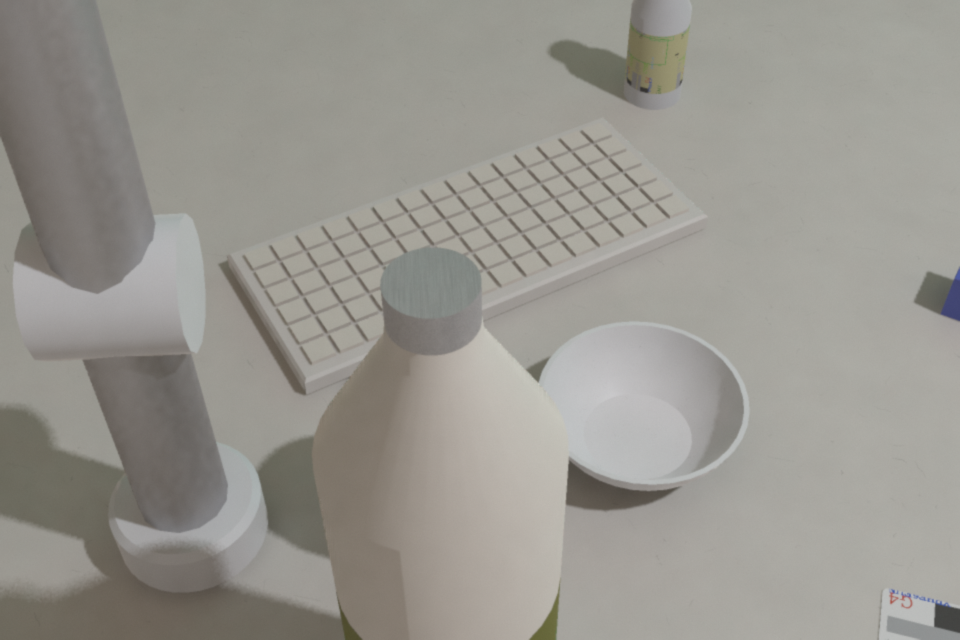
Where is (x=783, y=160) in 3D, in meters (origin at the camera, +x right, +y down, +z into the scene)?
(0.224, -0.118, 0.878)

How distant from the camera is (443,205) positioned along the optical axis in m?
0.82

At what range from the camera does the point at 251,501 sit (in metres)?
0.63

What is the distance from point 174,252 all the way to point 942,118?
0.65 meters

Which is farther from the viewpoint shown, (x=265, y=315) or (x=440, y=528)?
(x=265, y=315)

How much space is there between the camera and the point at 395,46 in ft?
3.24

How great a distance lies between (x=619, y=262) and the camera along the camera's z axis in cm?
80.1

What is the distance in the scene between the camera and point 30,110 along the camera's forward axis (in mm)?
429

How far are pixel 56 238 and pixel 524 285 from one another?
0.36m

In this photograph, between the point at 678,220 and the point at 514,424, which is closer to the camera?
the point at 514,424

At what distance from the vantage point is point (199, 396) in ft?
1.89

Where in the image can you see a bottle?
(442, 472)

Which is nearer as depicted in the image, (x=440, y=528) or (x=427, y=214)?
(x=440, y=528)

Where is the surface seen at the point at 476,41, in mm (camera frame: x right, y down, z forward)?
(-3, -231, 990)

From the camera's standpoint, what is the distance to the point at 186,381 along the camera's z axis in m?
0.56

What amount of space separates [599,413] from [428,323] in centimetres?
38.1

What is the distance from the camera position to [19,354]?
754 millimetres

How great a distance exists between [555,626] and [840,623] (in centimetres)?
21.5
